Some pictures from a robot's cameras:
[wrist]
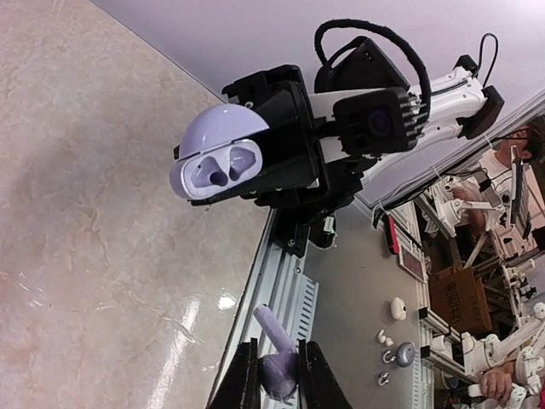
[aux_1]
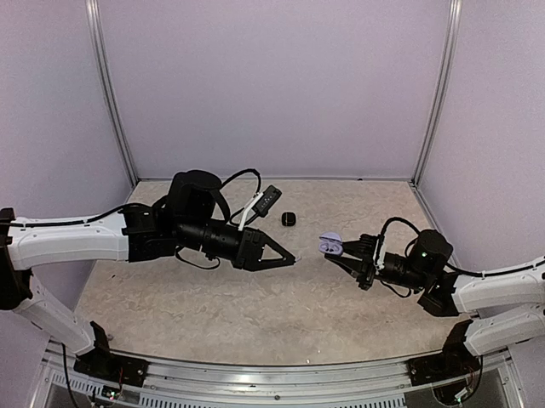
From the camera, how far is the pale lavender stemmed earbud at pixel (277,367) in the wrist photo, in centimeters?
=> 8.2 cm
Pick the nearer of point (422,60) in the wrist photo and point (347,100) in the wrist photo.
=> point (347,100) in the wrist photo
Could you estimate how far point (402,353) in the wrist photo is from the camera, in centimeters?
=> 52.7 cm
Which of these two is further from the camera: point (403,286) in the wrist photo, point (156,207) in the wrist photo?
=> point (403,286) in the wrist photo
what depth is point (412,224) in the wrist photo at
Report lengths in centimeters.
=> 97.1 cm
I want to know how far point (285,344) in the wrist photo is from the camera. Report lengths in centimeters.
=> 9.1 cm
